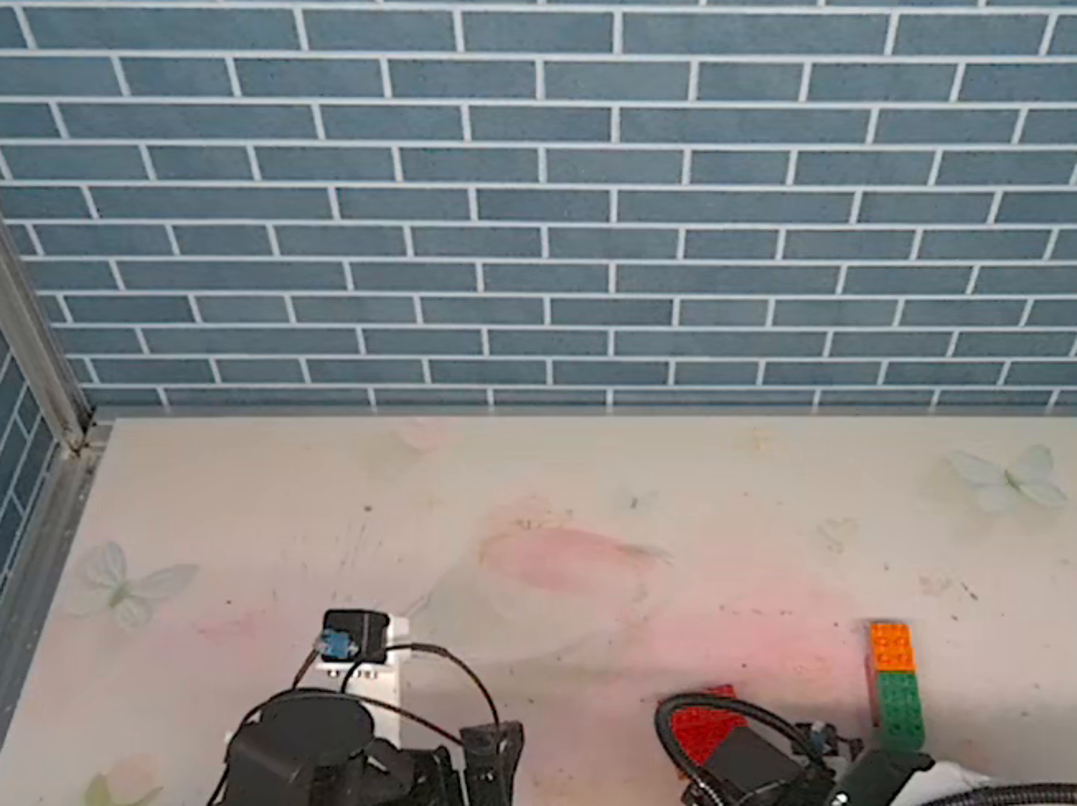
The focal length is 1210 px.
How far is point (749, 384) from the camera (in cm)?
125.0
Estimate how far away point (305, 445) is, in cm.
121.7
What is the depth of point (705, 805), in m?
0.736
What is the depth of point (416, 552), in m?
1.119
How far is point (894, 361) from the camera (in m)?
1.229
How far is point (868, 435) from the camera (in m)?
1.232
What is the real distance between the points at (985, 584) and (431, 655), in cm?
61.3
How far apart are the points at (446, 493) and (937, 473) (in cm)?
48.1
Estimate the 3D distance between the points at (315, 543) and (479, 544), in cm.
15.2
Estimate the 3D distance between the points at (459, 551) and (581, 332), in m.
0.253
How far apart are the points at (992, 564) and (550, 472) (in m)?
0.429
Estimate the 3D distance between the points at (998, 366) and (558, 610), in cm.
52.5
